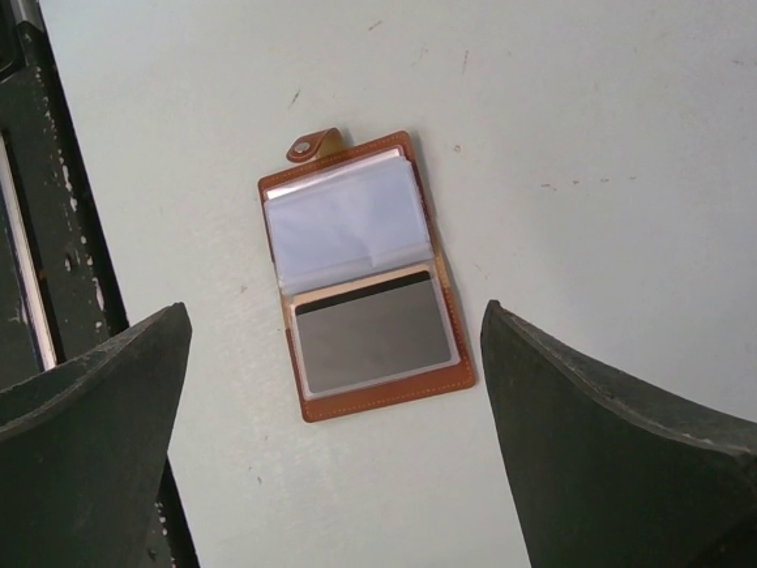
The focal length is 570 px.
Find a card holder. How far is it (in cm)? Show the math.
Location: (373, 327)
Edges: (329, 129), (390, 403)
Apparent size = sqrt((390 - 329)^2 + (403 - 129)^2) = 281 px
Physical size: about 17.1 cm
Depth = focal length * physical size / apparent size = 570 * 17.1 / 281 = 34.7 cm
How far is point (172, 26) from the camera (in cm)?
42.2
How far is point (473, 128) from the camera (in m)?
0.344
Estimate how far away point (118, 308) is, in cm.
39.6
